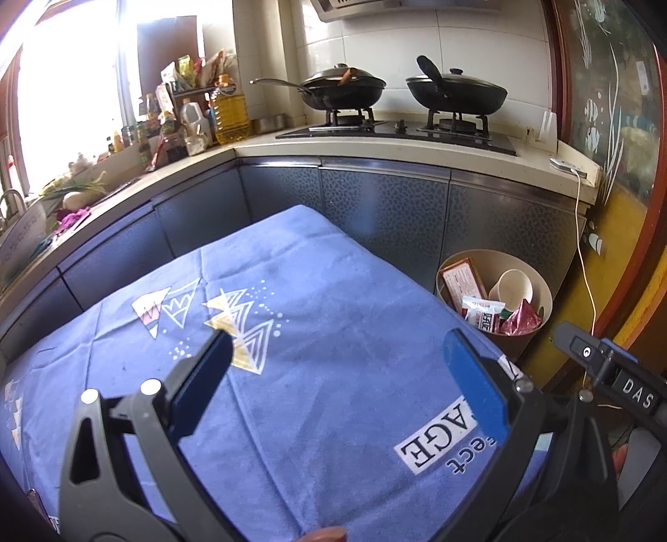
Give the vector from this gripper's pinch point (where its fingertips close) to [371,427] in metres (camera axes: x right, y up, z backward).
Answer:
(0.032, -0.116, -0.073)

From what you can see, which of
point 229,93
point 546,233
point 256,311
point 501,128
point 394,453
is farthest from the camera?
point 229,93

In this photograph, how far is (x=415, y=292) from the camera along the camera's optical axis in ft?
1.024

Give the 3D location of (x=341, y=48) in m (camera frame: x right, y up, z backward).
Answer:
(0.017, 1.007, -0.888)

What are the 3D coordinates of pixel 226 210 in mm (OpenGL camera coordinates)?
(-423, 208, -908)

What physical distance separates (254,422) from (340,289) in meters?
0.191

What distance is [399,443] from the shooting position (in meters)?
0.188

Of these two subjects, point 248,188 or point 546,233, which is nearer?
point 546,233

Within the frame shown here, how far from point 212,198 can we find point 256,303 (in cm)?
68.8

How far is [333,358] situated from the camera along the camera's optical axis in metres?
0.262

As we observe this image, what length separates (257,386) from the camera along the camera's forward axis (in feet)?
0.792

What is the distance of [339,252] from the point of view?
15.35 inches

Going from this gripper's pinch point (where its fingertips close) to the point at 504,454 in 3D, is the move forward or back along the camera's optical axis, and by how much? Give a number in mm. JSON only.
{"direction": "back", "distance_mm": 90}

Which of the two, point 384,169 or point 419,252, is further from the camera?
point 419,252

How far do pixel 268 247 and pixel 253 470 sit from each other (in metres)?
0.339

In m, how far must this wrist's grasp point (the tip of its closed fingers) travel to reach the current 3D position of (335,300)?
0.183

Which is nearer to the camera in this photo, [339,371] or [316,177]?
[339,371]

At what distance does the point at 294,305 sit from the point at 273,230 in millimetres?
204

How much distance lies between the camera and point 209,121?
0.944 m

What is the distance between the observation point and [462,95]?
513 millimetres

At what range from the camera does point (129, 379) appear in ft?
0.774

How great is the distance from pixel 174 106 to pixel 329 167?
0.872 metres

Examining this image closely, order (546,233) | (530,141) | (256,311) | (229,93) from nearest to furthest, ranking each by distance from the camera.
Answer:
(256,311), (546,233), (530,141), (229,93)

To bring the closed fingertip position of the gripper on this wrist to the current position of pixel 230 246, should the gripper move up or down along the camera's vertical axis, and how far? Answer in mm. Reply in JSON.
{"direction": "up", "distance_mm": 69}

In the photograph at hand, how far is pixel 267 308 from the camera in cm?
31.4

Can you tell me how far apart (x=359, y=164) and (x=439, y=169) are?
216 mm

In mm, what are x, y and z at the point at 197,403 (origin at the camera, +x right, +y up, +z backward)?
(-52, -51, -74)
